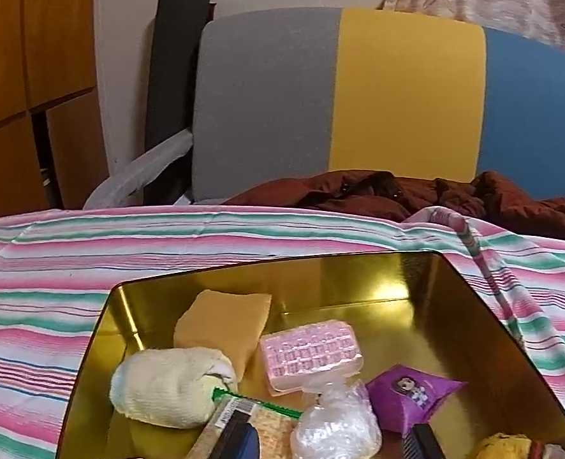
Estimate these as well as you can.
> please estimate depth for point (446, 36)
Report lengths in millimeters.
873 mm
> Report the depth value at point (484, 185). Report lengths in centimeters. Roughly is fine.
79 cm
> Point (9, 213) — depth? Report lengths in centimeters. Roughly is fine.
92 cm
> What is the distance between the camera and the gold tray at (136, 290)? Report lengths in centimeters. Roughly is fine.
30 cm
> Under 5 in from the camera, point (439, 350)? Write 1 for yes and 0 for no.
0
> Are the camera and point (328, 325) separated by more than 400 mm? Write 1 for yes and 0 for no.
0
